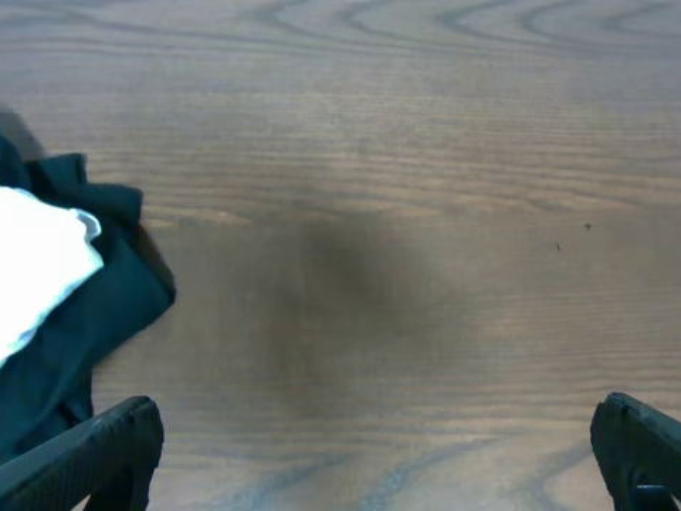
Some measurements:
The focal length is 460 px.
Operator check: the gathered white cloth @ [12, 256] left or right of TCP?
left
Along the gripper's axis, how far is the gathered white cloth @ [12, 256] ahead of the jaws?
~15.7 centimeters
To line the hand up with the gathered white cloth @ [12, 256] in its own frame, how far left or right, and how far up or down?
left 20.5 centimeters and down 4.0 centimeters
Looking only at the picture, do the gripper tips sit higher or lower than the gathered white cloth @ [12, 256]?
lower
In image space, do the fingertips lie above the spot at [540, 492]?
yes
